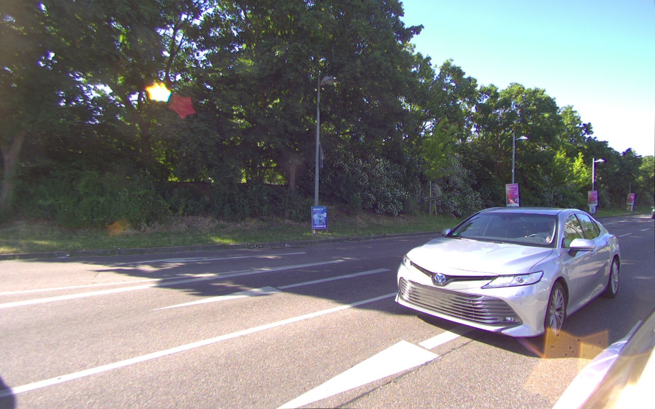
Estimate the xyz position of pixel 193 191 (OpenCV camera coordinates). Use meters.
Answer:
(-5.63, -0.40, 14.67)

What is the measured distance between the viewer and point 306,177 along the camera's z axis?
63.0 ft

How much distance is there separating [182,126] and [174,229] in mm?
3628

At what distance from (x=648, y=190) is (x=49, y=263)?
90.3 m

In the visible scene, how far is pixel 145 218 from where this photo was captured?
40.2ft

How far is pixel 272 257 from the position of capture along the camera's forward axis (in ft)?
29.8

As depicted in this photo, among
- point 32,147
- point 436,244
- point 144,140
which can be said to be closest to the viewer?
point 436,244

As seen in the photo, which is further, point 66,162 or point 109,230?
point 66,162

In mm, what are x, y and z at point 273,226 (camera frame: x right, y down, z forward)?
(-2173, 1082, 14754)

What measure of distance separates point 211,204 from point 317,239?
535 cm

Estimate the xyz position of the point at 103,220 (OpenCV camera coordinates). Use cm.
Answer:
(-755, 65, 1165)

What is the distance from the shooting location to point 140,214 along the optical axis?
1207cm

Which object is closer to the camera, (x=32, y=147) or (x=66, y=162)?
(x=66, y=162)

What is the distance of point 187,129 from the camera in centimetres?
1232

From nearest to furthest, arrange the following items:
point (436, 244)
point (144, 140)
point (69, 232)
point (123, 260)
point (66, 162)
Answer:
point (436, 244) → point (123, 260) → point (69, 232) → point (66, 162) → point (144, 140)

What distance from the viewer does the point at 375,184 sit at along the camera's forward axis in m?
20.3

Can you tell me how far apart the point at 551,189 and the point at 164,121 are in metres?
43.9

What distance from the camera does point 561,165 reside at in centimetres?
3580

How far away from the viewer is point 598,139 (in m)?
49.4

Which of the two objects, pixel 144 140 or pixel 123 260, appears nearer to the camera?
pixel 123 260

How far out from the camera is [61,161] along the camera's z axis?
14678 millimetres

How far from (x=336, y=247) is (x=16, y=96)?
10069 mm

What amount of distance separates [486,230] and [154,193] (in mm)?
11779
